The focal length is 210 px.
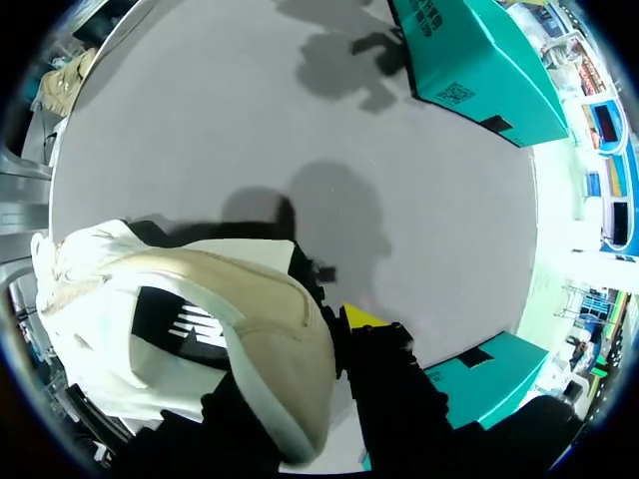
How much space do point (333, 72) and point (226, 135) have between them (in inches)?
5.66

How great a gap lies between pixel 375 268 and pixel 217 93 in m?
0.266

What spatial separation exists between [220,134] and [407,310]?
0.968ft

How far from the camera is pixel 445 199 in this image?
0.235 m

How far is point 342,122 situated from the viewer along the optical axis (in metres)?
0.206

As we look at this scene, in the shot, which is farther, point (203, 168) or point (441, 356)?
point (441, 356)

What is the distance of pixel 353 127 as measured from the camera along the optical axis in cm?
20.8

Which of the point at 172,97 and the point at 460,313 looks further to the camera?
the point at 460,313

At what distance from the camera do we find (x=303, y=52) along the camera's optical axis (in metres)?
0.191

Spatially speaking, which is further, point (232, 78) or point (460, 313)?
point (460, 313)

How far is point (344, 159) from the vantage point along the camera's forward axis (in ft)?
0.685

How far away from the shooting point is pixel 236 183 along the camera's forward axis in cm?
19.1

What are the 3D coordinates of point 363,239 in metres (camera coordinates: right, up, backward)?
(0.041, -0.010, -0.218)

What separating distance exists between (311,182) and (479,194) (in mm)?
246

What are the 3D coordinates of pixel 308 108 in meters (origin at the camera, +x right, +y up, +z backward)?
(-0.017, 0.129, -0.198)

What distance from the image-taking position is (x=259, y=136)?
19.2cm

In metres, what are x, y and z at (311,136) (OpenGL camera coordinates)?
(-0.013, 0.095, -0.201)

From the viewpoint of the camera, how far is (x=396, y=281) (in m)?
0.229

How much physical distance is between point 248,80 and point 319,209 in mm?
170

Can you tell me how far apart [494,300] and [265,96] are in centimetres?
46.7

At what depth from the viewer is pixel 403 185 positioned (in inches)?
8.76
